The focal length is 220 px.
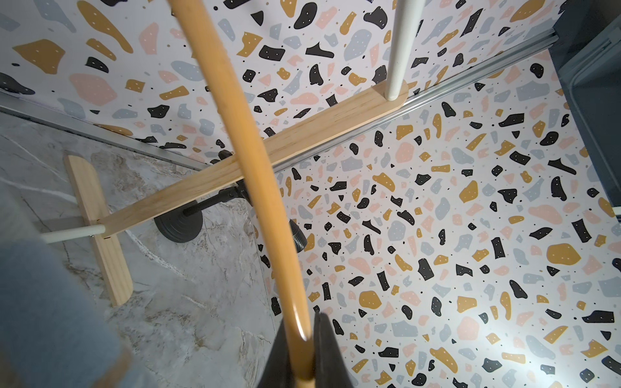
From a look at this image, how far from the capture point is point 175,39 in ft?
0.992

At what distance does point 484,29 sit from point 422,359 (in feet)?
2.576

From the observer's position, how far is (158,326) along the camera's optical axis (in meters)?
0.371

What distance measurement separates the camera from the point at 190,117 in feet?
1.465

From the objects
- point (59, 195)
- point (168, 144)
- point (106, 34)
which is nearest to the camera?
point (106, 34)

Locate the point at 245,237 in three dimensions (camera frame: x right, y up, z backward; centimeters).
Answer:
(-18.8, -10.2, -66.9)

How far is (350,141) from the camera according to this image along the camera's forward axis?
0.714 m

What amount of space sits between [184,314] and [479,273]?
2.362 ft

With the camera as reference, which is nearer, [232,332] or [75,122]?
[75,122]

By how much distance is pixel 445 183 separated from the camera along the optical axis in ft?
2.045

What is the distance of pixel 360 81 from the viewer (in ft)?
1.679

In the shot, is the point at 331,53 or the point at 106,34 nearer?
the point at 106,34

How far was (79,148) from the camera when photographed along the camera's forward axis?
34.7 cm

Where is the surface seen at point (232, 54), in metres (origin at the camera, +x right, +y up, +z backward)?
(-0.119, 0.222, -0.348)

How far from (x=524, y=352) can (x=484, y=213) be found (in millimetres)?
333

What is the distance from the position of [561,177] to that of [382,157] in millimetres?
432

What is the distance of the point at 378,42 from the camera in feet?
1.377
